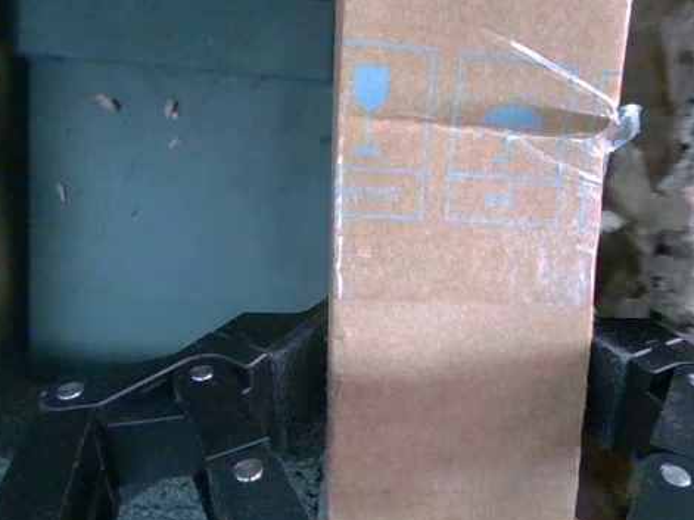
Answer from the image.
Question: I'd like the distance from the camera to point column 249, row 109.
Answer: Close to 34.6 centimetres.

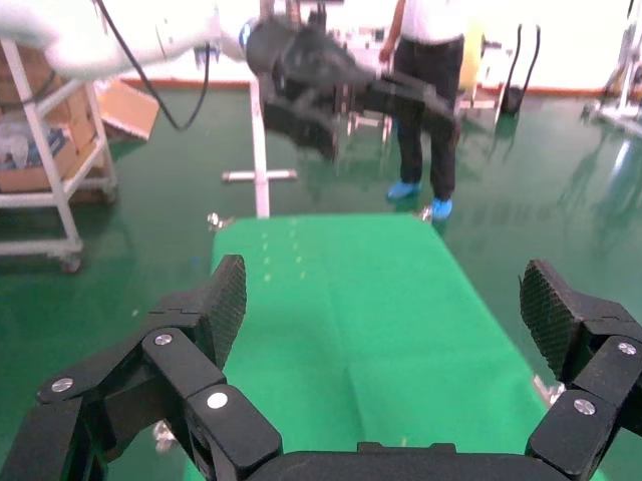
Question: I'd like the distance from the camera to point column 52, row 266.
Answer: Close to 223.6 centimetres.

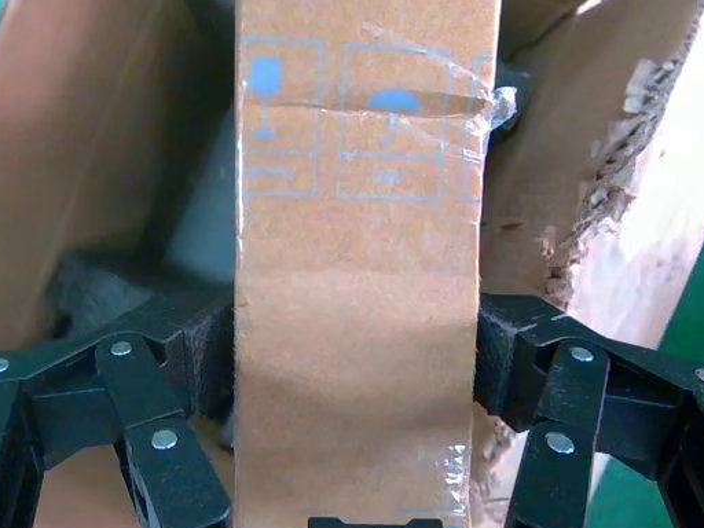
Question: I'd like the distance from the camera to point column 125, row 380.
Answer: Close to 9.7 centimetres.

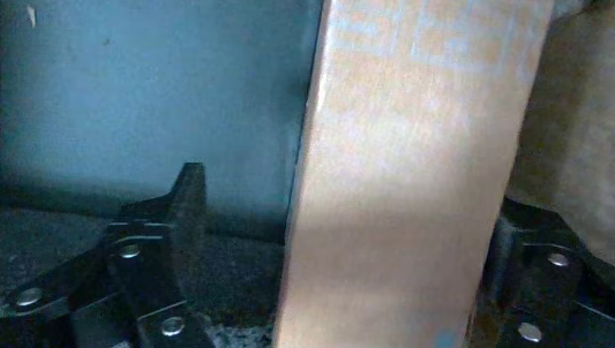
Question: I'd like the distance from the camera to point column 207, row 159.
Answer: Close to 27.6 centimetres.

